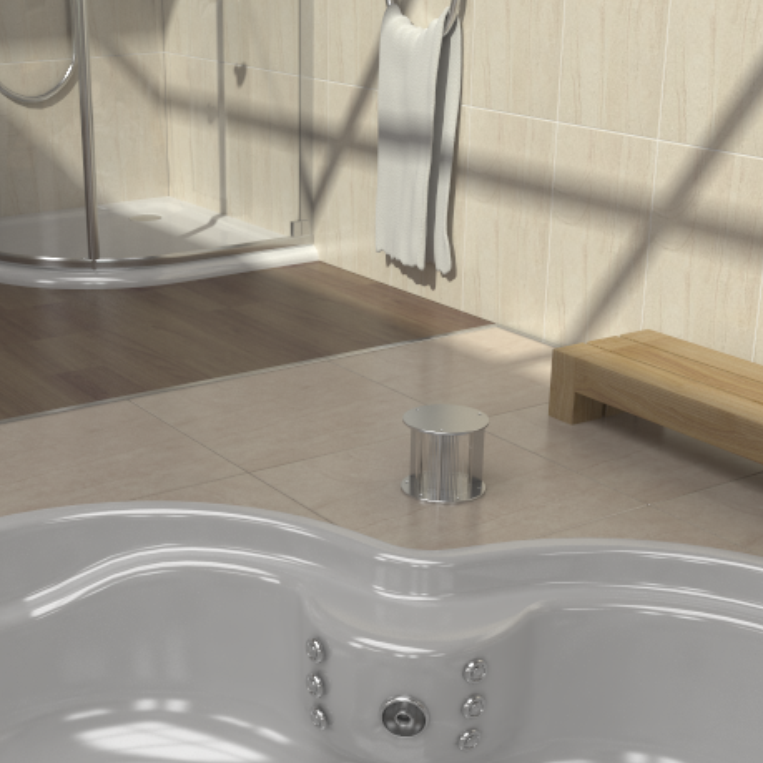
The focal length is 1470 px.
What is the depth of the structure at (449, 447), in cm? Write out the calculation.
Endpoints: (446, 403), (446, 504)
True span ≈ 17.6 cm
Apparent span = 504 - 403 = 101 px
Depth = focal length × true span / apparent span = 1470 × 17.6 / 101 = 256.2 cm
